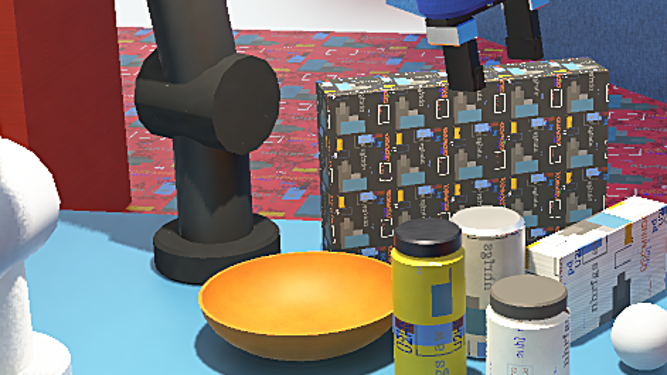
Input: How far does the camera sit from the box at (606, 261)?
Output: about 1.33 m
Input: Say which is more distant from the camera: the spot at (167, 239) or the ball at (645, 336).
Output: the spot at (167, 239)
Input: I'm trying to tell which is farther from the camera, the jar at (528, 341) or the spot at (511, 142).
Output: the spot at (511, 142)
